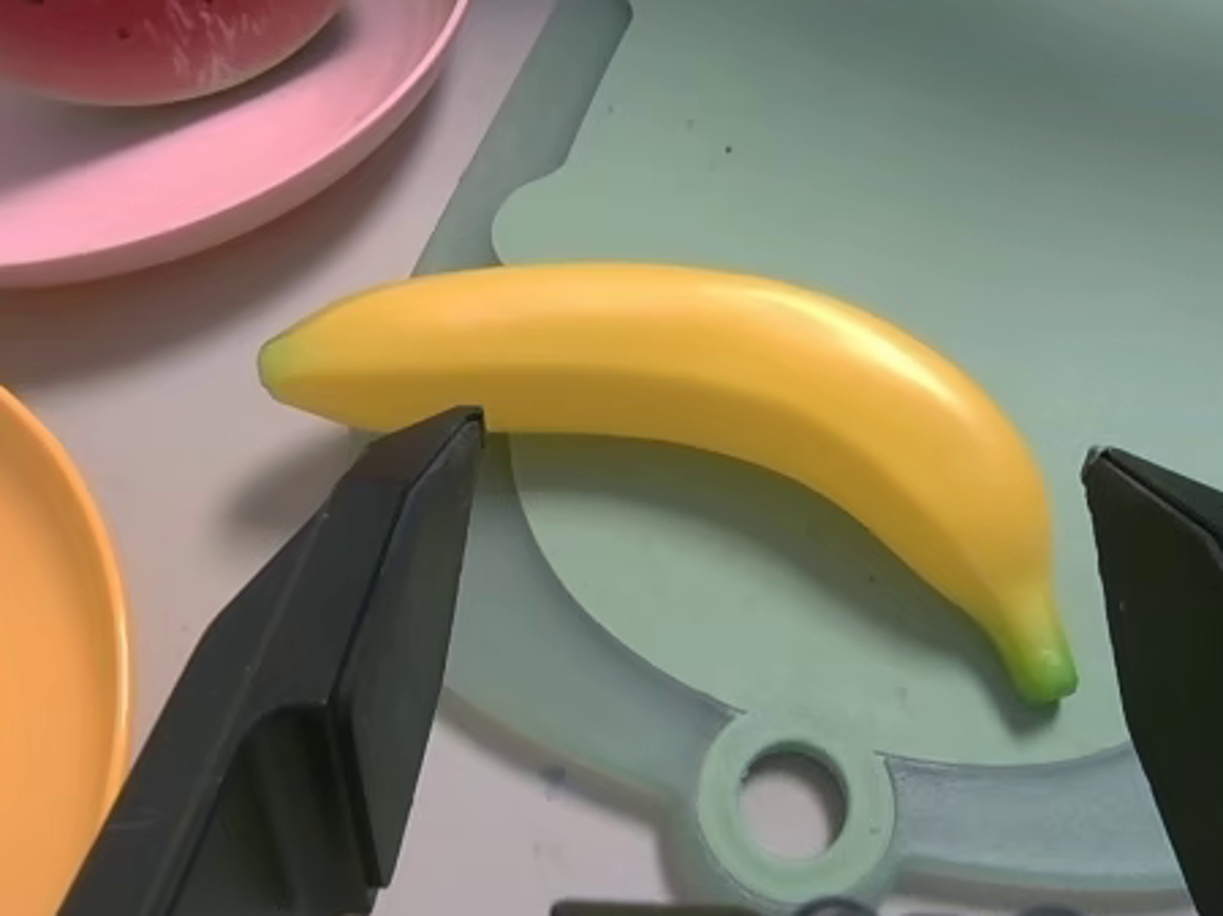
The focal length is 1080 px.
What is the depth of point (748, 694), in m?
0.194
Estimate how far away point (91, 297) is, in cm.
24.2
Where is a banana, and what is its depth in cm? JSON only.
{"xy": [759, 371], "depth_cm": 19.8}
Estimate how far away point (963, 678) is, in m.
0.197
